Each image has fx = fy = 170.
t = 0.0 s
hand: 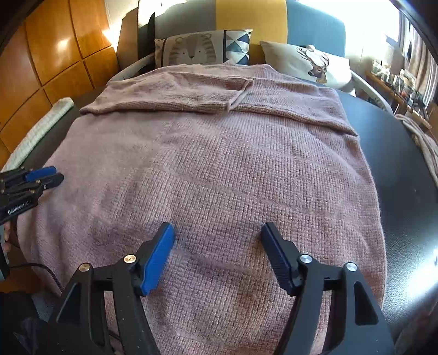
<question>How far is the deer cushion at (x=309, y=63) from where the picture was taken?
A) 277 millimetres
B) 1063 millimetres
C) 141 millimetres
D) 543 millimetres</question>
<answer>D</answer>
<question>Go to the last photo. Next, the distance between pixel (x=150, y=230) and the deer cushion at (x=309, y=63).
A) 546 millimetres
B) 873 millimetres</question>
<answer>B</answer>
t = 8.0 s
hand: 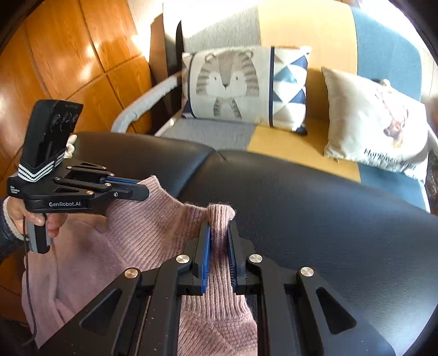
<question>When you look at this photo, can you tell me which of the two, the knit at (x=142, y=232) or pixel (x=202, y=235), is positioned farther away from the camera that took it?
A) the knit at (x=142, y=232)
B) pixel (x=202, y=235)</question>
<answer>A</answer>
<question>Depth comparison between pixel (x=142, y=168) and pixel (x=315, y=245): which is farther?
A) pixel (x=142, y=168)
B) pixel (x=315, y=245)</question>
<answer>A</answer>
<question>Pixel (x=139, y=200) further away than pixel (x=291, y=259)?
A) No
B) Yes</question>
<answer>B</answer>
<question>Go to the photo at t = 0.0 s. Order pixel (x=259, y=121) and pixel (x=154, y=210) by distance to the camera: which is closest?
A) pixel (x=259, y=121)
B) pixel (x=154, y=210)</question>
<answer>B</answer>
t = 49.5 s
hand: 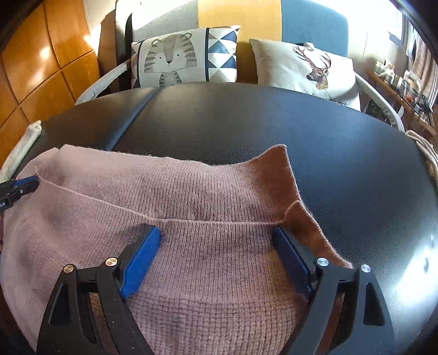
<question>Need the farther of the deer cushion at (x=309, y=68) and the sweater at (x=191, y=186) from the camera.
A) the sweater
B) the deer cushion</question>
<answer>B</answer>
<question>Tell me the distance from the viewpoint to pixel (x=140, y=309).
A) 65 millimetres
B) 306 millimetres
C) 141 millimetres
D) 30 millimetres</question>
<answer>A</answer>
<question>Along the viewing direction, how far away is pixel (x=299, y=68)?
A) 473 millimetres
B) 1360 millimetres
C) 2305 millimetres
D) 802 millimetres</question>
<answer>A</answer>
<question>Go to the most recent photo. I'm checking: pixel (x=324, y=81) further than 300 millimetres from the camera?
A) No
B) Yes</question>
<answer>B</answer>
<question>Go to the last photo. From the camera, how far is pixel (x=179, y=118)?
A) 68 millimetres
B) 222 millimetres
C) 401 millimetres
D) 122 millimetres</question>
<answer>B</answer>
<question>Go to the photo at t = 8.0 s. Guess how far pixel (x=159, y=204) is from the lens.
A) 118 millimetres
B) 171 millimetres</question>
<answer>B</answer>
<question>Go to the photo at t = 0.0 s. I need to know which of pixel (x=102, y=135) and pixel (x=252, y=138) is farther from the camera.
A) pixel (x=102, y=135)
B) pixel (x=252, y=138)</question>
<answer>A</answer>
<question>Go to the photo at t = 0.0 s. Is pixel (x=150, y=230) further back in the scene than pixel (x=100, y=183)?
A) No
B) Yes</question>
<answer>A</answer>
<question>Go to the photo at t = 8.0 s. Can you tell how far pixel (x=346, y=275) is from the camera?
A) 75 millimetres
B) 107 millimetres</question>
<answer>B</answer>
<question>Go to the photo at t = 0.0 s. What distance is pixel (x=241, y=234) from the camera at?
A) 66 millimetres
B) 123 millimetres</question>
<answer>B</answer>
